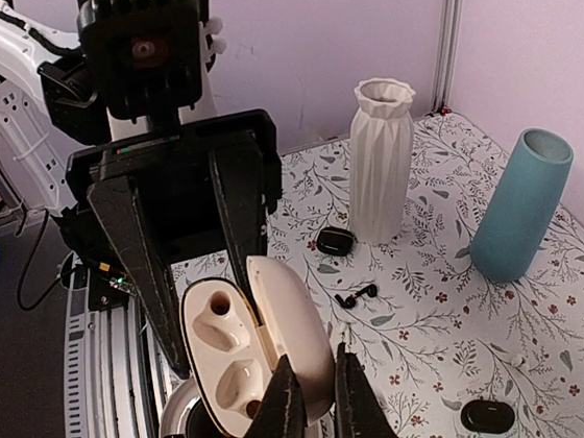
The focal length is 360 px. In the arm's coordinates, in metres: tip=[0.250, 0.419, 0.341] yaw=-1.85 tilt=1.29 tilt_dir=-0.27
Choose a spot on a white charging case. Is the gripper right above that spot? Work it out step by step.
White charging case: pixel (235, 354)
Going straight down, the gripper lands at: (318, 367)
Offset right in the image ≈ -0.024 m
Offset up in the image ≈ 0.004 m
Image right, in the arm's axes = (cos(yaw), sin(yaw)) = (cos(-1.85), sin(-1.85)) = (-0.276, -0.961)
Image up, in the arm's axes = (-sin(yaw), cos(yaw)) = (0.961, -0.276)
Move = offset right * image right + offset up * image up = -0.024 * (-0.276, -0.961) + 0.004 * (0.961, -0.276) = (0.010, 0.022) m
Target = tip + move = (0.250, 0.419) + (0.010, 0.022) = (0.260, 0.441) m
Distance to move = sqrt(0.010^2 + 0.022^2) = 0.024 m
Lined up (within 0.02 m)? 0.024 >= 0.02, so no
